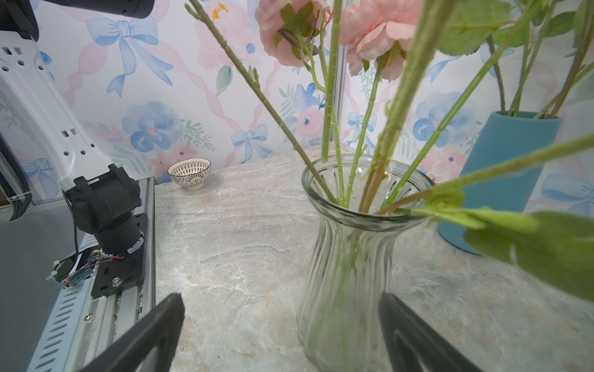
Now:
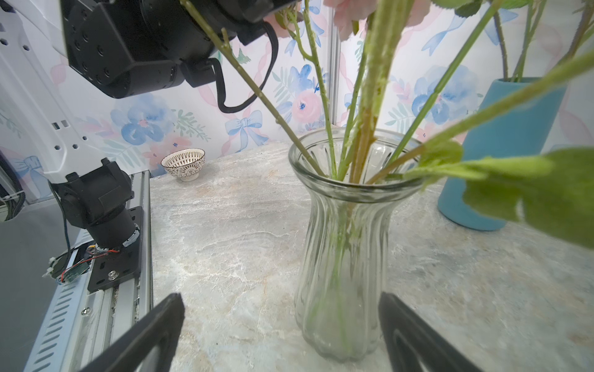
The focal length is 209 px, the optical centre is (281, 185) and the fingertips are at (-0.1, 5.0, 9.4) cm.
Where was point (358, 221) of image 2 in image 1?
[364, 245]
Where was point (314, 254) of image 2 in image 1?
[320, 274]
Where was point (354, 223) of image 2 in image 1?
[360, 247]
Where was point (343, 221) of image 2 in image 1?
[351, 244]
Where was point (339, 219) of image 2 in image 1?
[347, 243]
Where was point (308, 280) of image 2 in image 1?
[312, 298]
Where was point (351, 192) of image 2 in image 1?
[361, 221]
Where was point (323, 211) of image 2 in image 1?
[332, 234]
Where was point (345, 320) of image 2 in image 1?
[347, 339]
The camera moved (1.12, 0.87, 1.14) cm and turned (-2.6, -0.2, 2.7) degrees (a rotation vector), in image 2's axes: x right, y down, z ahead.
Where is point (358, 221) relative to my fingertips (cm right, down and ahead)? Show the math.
In image 1: (364, 245)
Lens distortion: small, but non-square pixels can throw off triangulation
Estimated depth ~ 14.9 cm
Right of the camera ~ 5.5 cm
Down from the camera ~ 2.4 cm
Offset = (right, down, depth) - fingertips = (5.5, 2.4, 14.9) - (-0.1, 5.0, 9.4) = (5.6, -2.6, 5.5) cm
Between the fingers? no
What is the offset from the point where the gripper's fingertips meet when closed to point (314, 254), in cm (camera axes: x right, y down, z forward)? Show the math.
In image 1: (320, 274)
Lens distortion: small
Without the rotation = (320, 274) rotated by (2.6, 0.2, -2.7) degrees = (324, 261)
Parallax in x = 324 - 314 = 10 px
Pixels from centre = 324 - 281 = 43 px
Depth = (focal length * move right - pixels from centre * move ahead) / parallax = (209 * 1.12 - 43 * 1.14) / 10 = (234.08 - 49.02) / 10 = 185.06 / 10 = 18.5 cm
Right of the camera ~ 2.9 cm
Down from the camera ~ 5.8 cm
Offset = (right, down, depth) - fingertips = (2.9, 5.8, 18.5) - (-0.1, 5.0, 9.4) = (3.0, 0.8, 9.1) cm
Between the fingers? no
